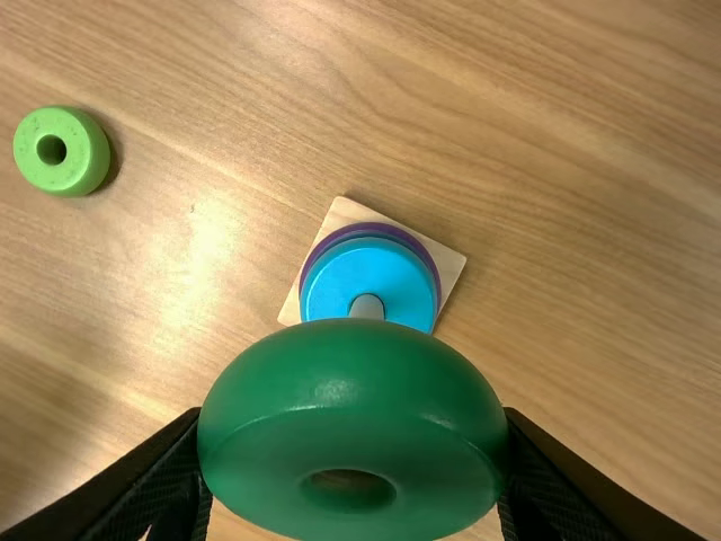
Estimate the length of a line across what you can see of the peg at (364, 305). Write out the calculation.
Physical span ≈ 1.3 cm
Edge pixels: (351, 304), (383, 307)
Apparent span = √((383 - 351)² + (307 - 304)²) = 32 px
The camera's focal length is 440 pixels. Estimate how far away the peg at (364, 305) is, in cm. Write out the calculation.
Distance from the camera = focal length · physical span / apparent span = 440 · 1.3 / 32 = 17.9 cm
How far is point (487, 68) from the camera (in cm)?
25.3
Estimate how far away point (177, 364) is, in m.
0.286
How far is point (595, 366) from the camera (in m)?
0.274
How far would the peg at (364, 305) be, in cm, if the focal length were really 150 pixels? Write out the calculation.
Distance from the camera = focal length · physical span / apparent span = 150 · 1.3 / 32 = 6.1 cm
